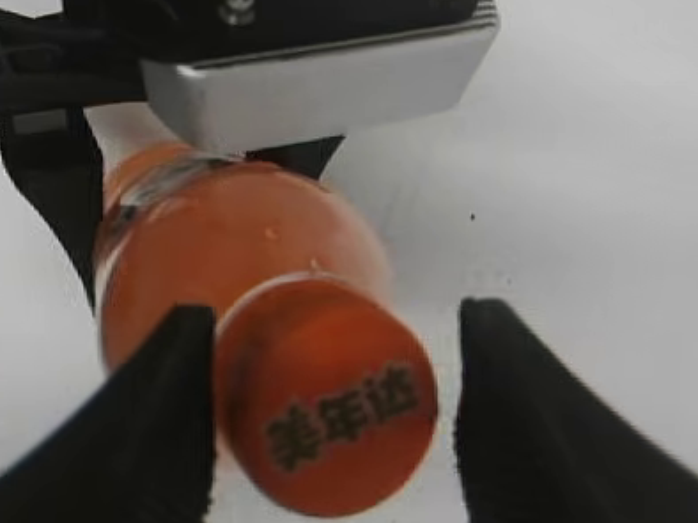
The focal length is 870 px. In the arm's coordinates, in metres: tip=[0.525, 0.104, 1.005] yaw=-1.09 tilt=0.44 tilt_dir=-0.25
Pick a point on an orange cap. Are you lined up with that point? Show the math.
Orange cap: at (332, 415)
Going straight down, the gripper lands at: (343, 371)
Gap right in the image ≈ -0.003 m
Gap up in the image ≈ -0.004 m
Image right, in the arm's axes = (cos(yaw), sin(yaw)) = (cos(-1.09), sin(-1.09)) = (0.462, -0.887)
Image up, in the arm's axes = (-sin(yaw), cos(yaw)) = (0.887, 0.462)
Move = gap right × image right + gap up × image up = -0.003 × (0.462, -0.887) + (-0.004) × (0.887, 0.462) = (-0.005, 0.001) m
New position = tip + move = (0.525, 0.104) + (-0.005, 0.001) = (0.520, 0.105) m
Distance to move = √((-0.005)² + 0.001²) = 0.005 m
Lined up (within 0.02 m)? 0.005 < 0.02, so yes
